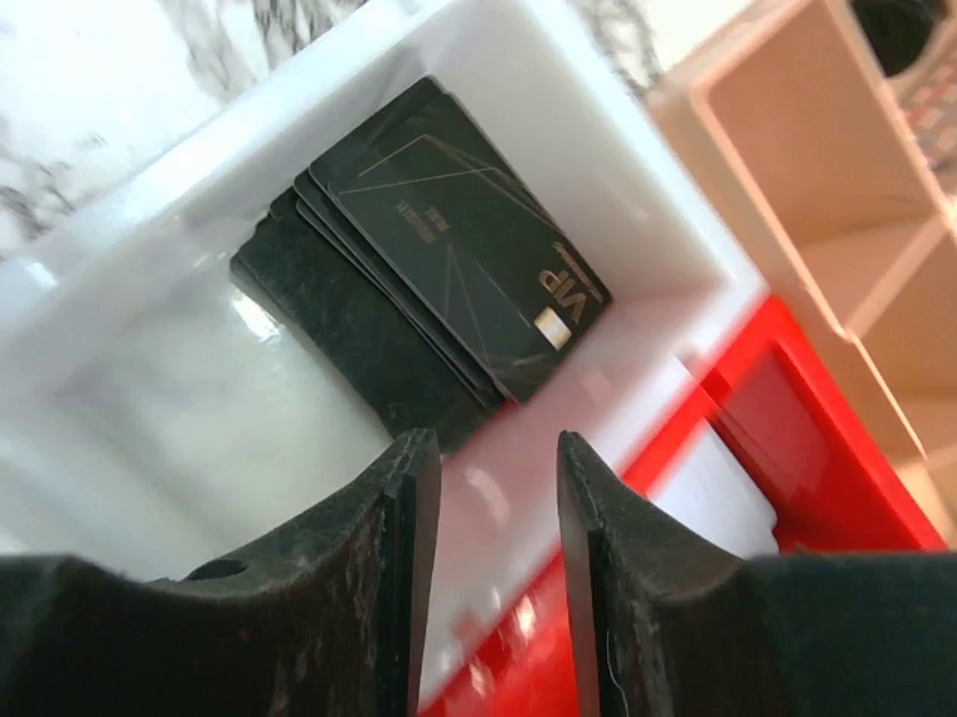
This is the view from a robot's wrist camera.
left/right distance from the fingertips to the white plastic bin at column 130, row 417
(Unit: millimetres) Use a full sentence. Measured left/right from the fingertips, the white plastic bin at column 130, row 417 sits 106 millimetres to the left.
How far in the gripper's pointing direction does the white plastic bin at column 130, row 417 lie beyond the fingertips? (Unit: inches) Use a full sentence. The approach-axis offset between the TCP and the white plastic bin at column 130, row 417 is 1.0 inches.
